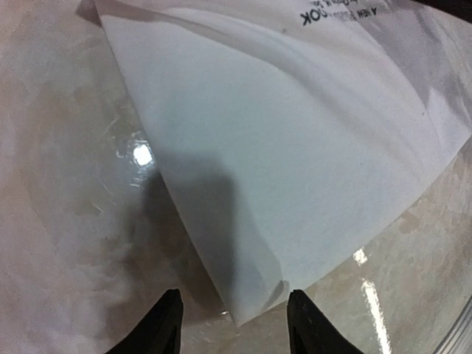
1. The white cloth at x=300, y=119 relative to the end effector axis, up/down, as seen from the wrist camera?
A) up: 62 mm B) down: 62 mm
A
2. Please report the left/right offset of the white cloth from the gripper.
A) left: 31 mm B) right: 31 mm
B
3. How far forward, along the gripper's axis, is the white cloth from the tips of the jaws?
A) 19 mm B) 31 mm C) 53 mm
C
